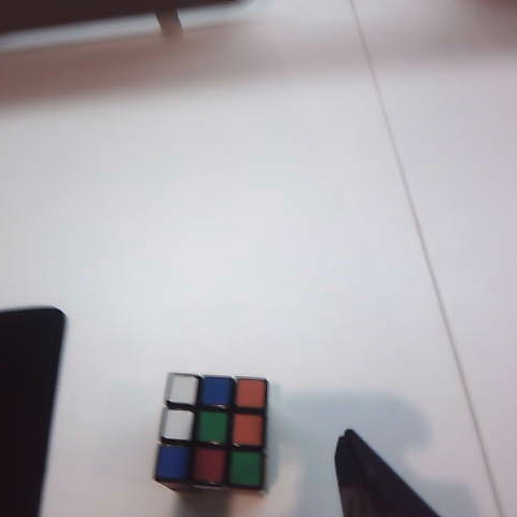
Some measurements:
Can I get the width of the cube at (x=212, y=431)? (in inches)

2.3

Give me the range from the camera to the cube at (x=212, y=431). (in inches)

10.4

